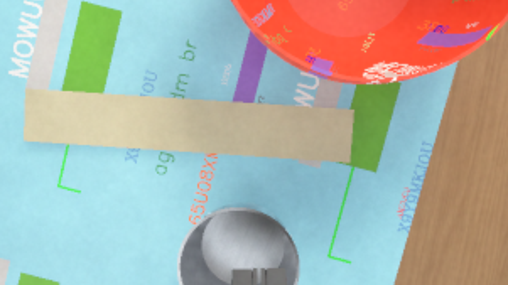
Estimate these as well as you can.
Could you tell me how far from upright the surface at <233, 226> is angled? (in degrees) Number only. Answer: 90
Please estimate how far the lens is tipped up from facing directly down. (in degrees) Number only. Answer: 3
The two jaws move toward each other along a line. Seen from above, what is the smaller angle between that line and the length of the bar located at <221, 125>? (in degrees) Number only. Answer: 4
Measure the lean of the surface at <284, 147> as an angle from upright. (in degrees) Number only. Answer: 90
